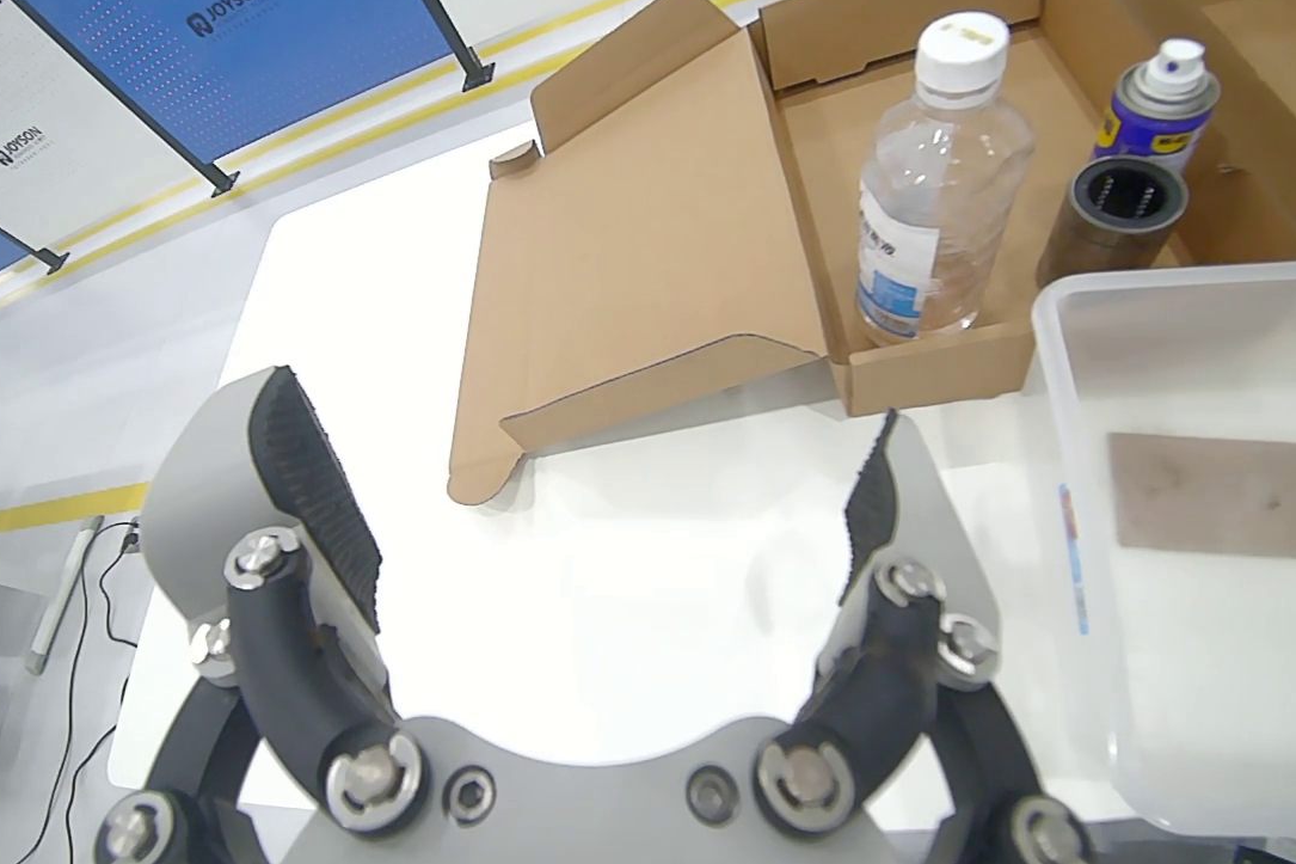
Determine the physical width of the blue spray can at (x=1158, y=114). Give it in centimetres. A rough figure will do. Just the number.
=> 4
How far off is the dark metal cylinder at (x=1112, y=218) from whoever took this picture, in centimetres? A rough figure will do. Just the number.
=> 26
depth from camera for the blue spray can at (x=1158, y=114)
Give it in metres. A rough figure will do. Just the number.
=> 0.25
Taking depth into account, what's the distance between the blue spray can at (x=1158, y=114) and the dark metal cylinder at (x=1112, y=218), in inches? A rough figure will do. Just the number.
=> 2
